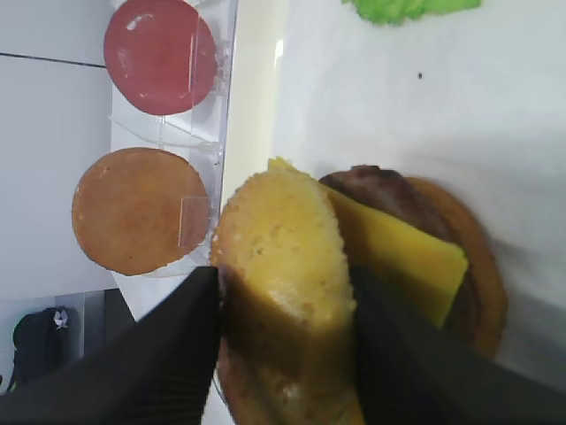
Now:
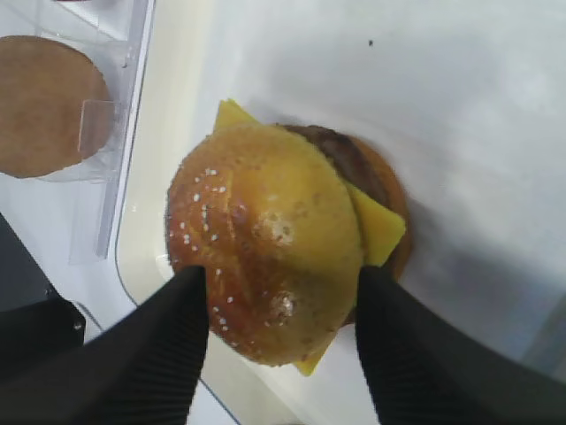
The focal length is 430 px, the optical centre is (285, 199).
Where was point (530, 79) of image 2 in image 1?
out of view
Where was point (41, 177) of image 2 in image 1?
[147, 274]
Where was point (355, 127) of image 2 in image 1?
[418, 168]
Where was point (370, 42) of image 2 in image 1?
[419, 75]
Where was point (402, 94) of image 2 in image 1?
[462, 118]
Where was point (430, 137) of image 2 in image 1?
[504, 159]
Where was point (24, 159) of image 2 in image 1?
[132, 257]
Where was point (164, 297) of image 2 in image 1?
on the gripper
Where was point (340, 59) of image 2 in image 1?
[391, 102]
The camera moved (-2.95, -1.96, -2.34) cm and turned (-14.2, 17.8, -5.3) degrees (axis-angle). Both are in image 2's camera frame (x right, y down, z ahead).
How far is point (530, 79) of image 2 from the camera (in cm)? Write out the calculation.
In image 1: out of view, so can't triangulate
Estimated depth ≈ 14.6 cm
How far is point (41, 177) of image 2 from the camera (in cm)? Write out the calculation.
In image 1: (147, 274)
Lens distortion: small
Corrected for the turn = (147, 274) rotated by (14.2, -17.8, 5.3) degrees = (-23, 147)
Disparity in x = -23 − 41 = -64 px
Pixels from centre = -23 − 285 = -308 px
Depth = (focal length × move right − pixels from centre × move ahead) / disparity = (430 × (-2.95) − (-308) × (-2.34)) / (-64) = (-1268.5 − 720.72) / (-64) = -1989.22 / (-64) = 31.1 cm
